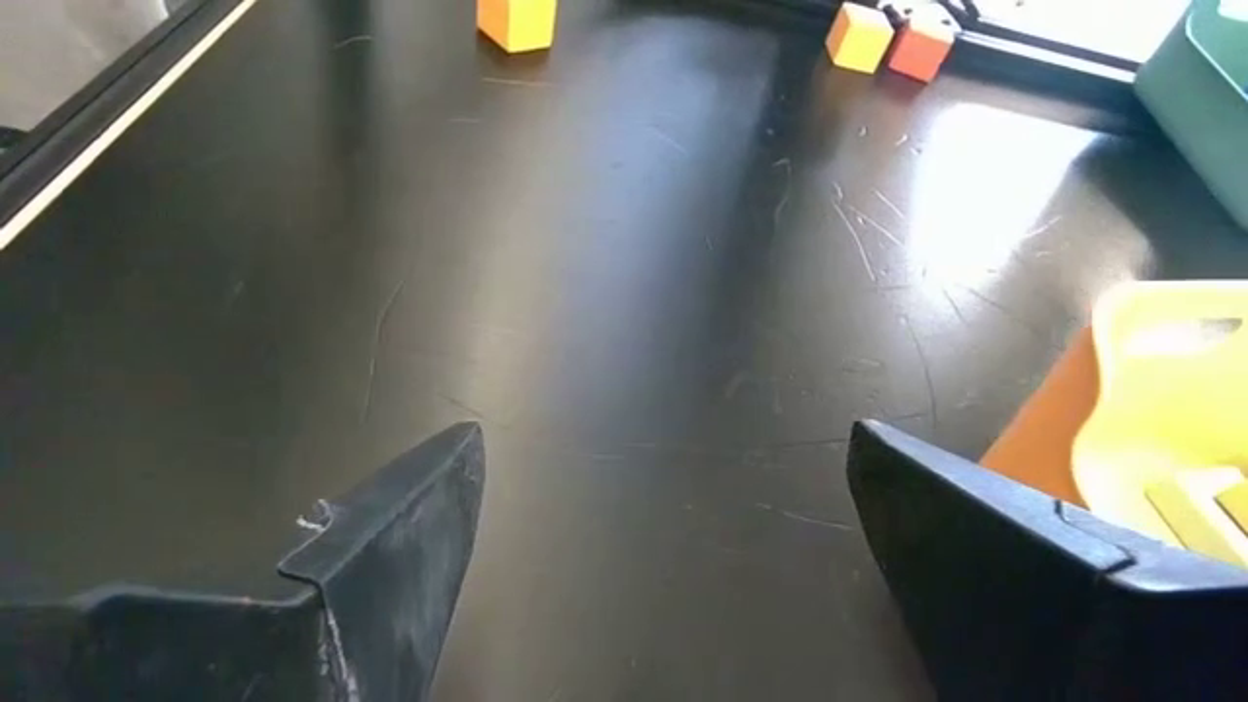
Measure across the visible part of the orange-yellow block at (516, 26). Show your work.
True size: about 4.2 cm
Endpoints: (478, 26), (554, 26)
Size in the image = 554 - 478 = 76 px
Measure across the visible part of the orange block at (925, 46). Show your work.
True size: about 3.5 cm
Endpoints: (899, 37), (947, 54)
Size in the image = sqrt((947 - 899)^2 + (54 - 37)^2) = 51 px
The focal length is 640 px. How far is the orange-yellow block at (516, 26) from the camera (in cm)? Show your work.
Distance from the camera = focal length * true size / size in the image = 640 * 4.2 / 76 = 35.4 cm
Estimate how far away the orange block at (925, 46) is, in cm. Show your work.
Distance from the camera = focal length * true size / size in the image = 640 * 3.5 / 51 = 43.9 cm
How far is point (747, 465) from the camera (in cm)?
20.5
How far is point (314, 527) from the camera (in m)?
0.069
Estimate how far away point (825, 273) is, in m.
0.280
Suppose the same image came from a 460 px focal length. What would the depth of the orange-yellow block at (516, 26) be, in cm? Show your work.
Distance from the camera = focal length * true size / size in the image = 460 * 4.2 / 76 = 25.4 cm
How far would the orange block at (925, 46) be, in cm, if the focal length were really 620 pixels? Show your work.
Distance from the camera = focal length * true size / size in the image = 620 * 3.5 / 51 = 42.5 cm
